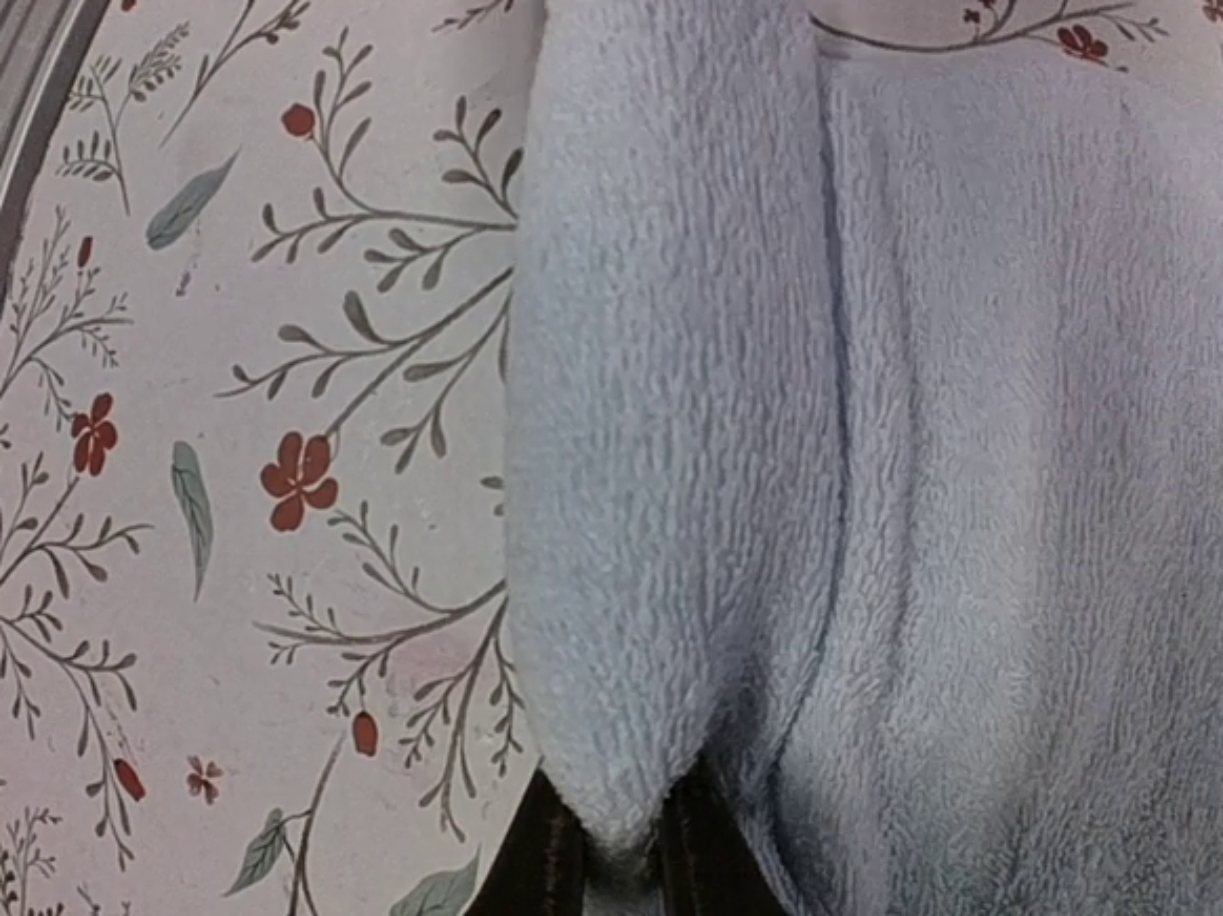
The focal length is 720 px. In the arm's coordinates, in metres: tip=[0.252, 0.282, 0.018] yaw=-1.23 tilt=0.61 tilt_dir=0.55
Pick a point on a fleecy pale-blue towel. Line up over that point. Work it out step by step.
Fleecy pale-blue towel: pixel (894, 469)
Going straight down, the gripper lands at: (624, 773)
Gap right in the picture ~ 0.038 m
Gap up in the picture ~ 0.043 m
Picture right, in the arm's axes = (cos(yaw), sin(yaw)) = (cos(-1.23), sin(-1.23)) = (0.334, -0.942)
Picture up, in the arm's axes = (-sin(yaw), cos(yaw)) = (0.942, 0.334)
Move = gap right * picture right + gap up * picture up = 0.038 * (0.334, -0.942) + 0.043 * (0.942, 0.334) = (0.053, -0.021) m
New position = tip + move = (0.252, 0.282) + (0.053, -0.021) = (0.305, 0.261) m
Distance to move = sqrt(0.053**2 + (-0.021)**2) = 0.057 m
Lined up to begin with (within 0.02 m)? 0.057 >= 0.02, so no
